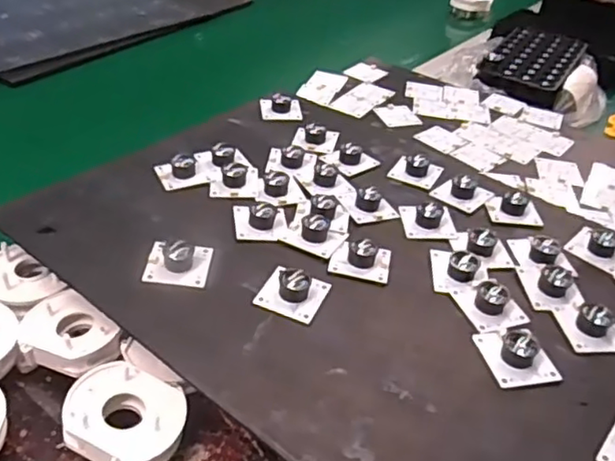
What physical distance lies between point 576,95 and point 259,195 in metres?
0.50

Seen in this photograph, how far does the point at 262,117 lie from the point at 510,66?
0.34 meters

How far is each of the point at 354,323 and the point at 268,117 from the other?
11.98 inches

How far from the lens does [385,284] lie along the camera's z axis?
46.3cm

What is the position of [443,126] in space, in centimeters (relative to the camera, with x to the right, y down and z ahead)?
(14.9, -11.5, 69.3)

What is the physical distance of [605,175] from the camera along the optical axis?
641 mm

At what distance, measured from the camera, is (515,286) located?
1.562ft

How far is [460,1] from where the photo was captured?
3.645ft

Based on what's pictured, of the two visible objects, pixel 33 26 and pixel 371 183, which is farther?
pixel 33 26

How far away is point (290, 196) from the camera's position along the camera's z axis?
536 millimetres

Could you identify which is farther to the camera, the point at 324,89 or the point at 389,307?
the point at 324,89

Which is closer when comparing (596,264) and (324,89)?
(596,264)

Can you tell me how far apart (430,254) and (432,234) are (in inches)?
1.14

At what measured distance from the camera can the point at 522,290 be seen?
47.4 cm

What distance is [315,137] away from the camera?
0.61 m

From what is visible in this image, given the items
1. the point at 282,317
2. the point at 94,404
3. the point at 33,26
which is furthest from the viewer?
the point at 33,26

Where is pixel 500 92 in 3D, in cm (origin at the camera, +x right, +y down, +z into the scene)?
(23.7, -17.0, 77.9)

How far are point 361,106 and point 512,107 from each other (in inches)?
7.25

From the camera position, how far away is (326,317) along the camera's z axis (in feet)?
1.40

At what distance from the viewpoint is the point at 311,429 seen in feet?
1.17

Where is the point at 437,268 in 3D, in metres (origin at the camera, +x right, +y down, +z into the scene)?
(0.099, 0.029, 0.480)

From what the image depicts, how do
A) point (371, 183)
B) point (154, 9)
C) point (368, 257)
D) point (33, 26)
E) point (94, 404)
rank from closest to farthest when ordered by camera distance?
point (94, 404) → point (368, 257) → point (371, 183) → point (33, 26) → point (154, 9)

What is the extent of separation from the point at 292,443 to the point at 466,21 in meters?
0.97
